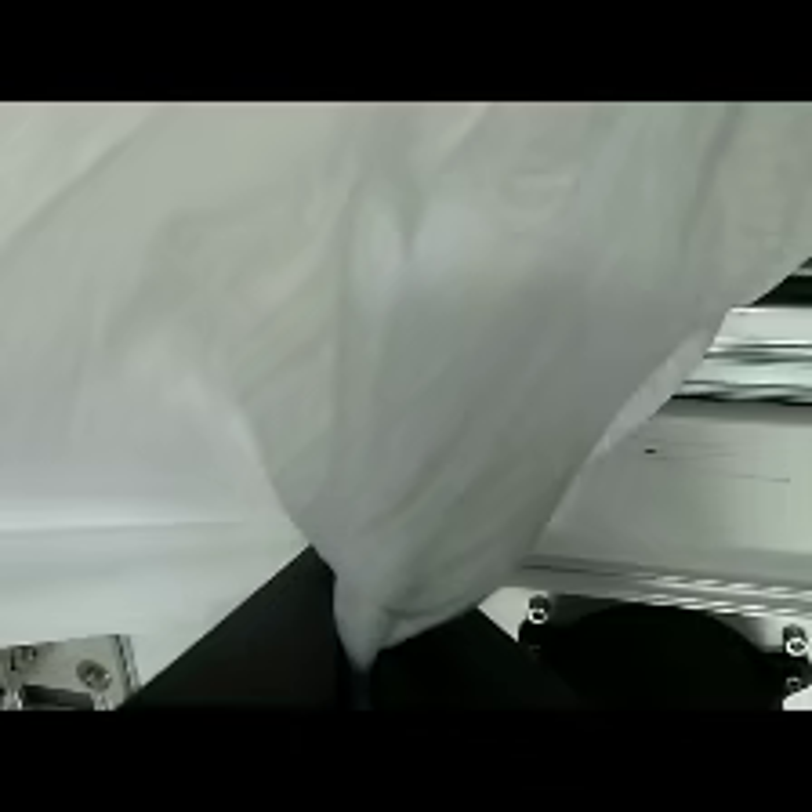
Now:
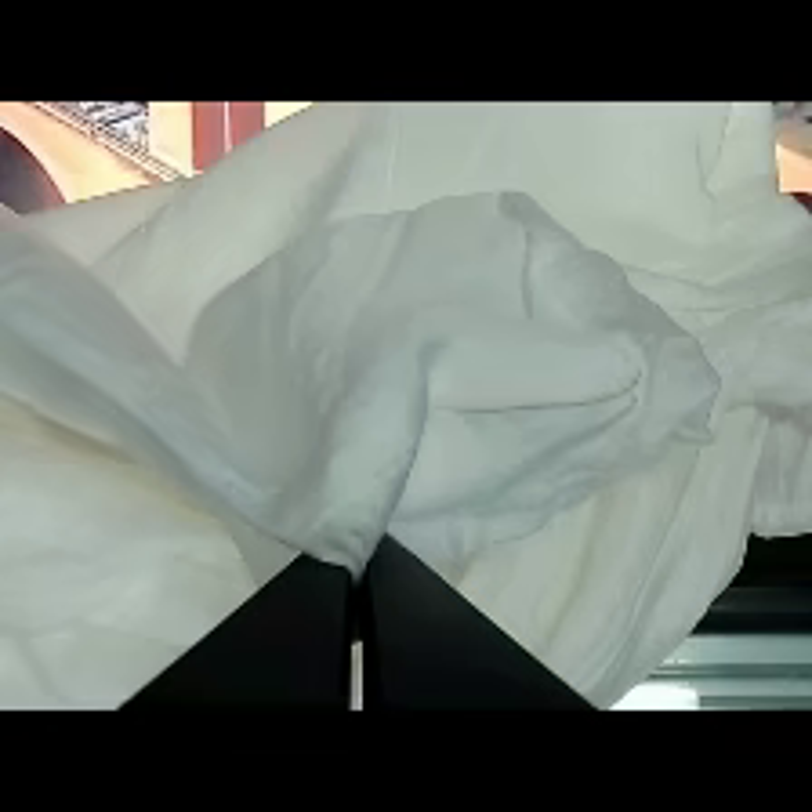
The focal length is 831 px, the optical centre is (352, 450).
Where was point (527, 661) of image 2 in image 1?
on the gripper
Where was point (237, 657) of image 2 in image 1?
on the gripper
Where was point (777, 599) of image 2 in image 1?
out of view
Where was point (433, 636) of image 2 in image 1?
on the gripper
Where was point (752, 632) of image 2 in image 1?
out of view
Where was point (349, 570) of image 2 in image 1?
on the gripper
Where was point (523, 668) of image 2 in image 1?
on the gripper
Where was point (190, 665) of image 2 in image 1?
on the gripper
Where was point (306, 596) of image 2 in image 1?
on the gripper
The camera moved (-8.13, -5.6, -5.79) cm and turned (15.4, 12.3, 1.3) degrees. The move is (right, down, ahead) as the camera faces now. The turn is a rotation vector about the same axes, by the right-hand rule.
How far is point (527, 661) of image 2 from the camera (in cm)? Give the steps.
Match in image 1: it moves with the camera, so can't triangulate
Depth ≈ 11.3 cm
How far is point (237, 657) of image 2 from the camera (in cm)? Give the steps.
Match in image 1: it moves with the camera, so can't triangulate
Depth ≈ 10.9 cm
